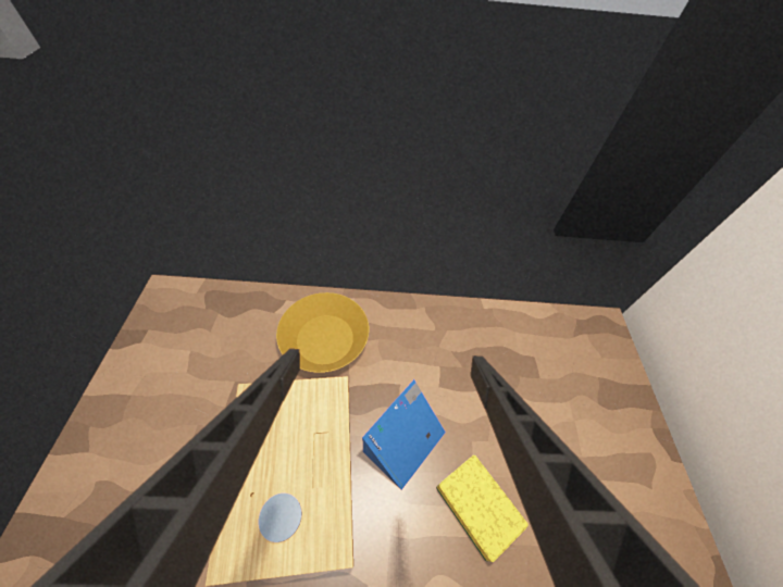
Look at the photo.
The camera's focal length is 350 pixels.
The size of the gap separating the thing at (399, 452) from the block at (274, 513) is 0.6 in.
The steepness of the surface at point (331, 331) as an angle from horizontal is 0°.
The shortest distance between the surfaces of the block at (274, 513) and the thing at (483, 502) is 3.8 in.
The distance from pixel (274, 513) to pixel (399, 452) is 5.6 in.
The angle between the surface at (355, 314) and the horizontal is 50°.
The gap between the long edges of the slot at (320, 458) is 0.7 in.
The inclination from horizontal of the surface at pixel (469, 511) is 0°.
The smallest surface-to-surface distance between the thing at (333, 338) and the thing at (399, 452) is 3.3 in.
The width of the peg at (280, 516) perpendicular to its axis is 1.6 in.
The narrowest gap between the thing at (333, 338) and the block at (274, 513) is 0.4 in.
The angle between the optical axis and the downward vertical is 36°.
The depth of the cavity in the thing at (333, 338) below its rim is 1.1 in.
